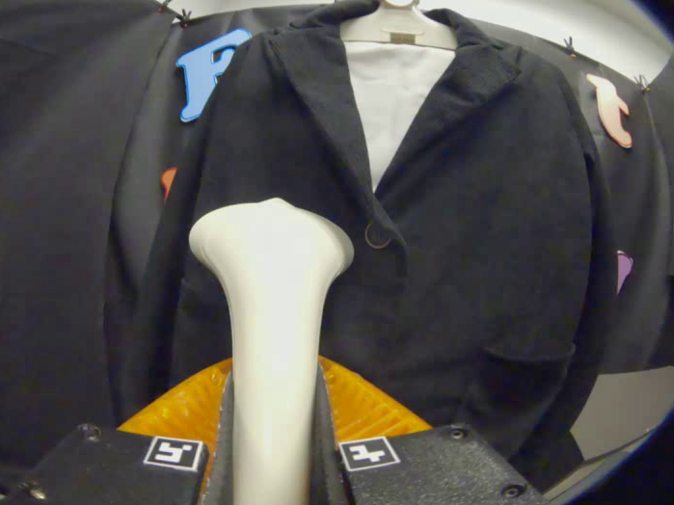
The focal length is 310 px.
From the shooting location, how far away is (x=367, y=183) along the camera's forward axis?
8.14 inches

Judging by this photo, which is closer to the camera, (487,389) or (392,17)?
(487,389)

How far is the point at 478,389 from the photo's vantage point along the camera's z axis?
0.581ft

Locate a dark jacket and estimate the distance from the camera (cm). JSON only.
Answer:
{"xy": [485, 213], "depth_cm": 19.7}

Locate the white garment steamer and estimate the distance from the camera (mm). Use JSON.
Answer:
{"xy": [273, 319], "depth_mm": 121}

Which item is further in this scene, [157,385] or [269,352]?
[157,385]

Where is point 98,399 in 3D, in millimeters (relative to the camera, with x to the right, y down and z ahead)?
(-717, 569, 656)

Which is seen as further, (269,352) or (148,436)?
(269,352)

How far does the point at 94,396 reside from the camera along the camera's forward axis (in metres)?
0.645

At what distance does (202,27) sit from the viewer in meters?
0.744

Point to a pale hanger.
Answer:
[396, 24]

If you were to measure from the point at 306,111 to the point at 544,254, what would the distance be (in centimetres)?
22.2

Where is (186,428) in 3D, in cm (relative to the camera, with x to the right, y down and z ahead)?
(-4.5, 6.8, 7.6)

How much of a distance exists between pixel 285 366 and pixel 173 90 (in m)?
1.004

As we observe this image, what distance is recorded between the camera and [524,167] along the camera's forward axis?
198mm

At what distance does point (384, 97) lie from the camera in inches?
9.32

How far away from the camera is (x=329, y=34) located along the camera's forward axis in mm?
241

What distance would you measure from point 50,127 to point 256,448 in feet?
2.854

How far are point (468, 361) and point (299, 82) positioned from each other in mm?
273

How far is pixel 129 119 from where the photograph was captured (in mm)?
669
